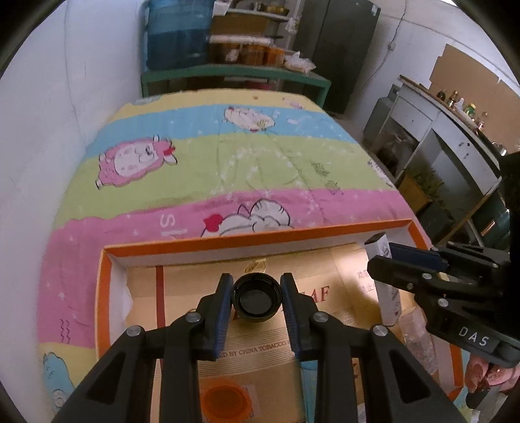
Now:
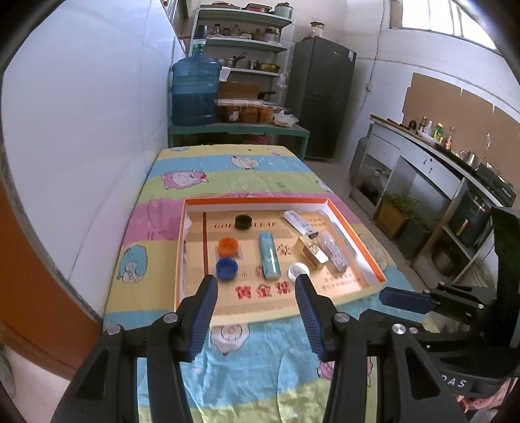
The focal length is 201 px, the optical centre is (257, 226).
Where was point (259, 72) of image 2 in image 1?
[264, 14]
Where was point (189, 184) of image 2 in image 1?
[141, 172]
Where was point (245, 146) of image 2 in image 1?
[248, 93]
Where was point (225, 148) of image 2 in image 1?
[216, 95]
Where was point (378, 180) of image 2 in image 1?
[399, 149]
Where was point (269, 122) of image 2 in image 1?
[279, 65]
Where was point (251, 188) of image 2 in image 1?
[265, 178]
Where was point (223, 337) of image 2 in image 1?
out of view
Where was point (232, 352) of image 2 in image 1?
out of view
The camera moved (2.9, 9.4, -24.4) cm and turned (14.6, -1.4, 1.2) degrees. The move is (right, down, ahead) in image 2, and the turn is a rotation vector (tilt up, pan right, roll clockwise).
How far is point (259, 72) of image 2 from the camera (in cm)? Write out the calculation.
Match in image 1: (264, 14)
Lens distortion: too large to triangulate
Depth ~ 161.2 cm
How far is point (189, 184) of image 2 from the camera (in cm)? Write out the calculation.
Match in image 1: (141, 172)
Lens distortion: too large to triangulate
Depth ~ 45.7 cm
